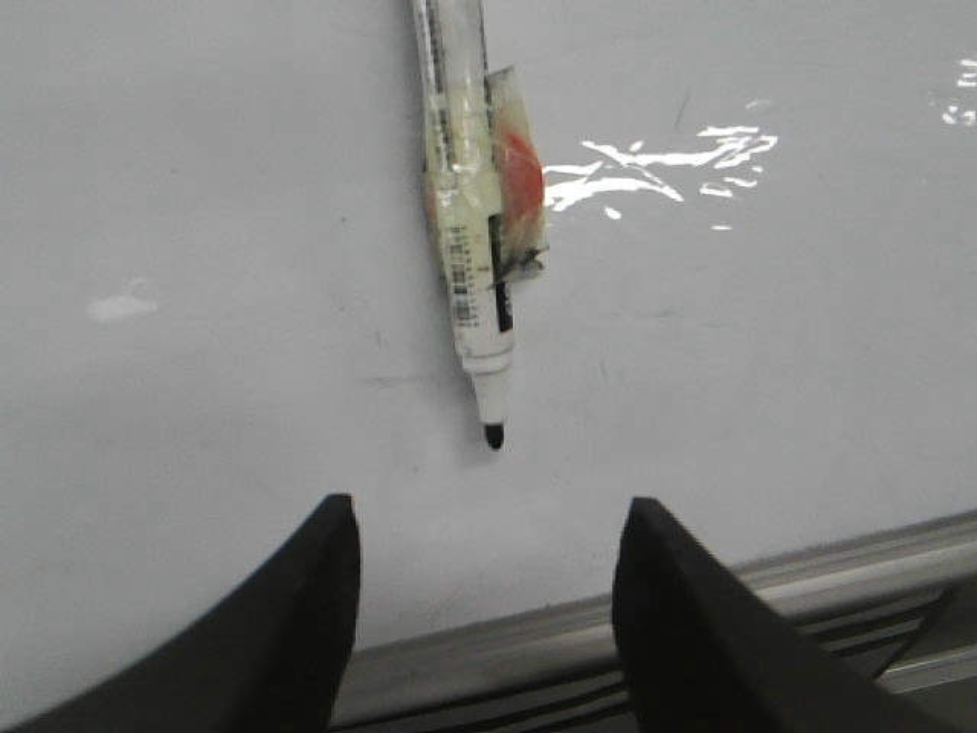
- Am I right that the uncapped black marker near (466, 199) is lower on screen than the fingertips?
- no
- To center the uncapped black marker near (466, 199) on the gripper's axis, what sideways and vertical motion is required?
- 4 mm to the left; 41 mm up
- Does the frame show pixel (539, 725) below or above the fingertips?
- below
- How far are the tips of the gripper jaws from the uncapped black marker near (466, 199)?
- approx. 82 mm
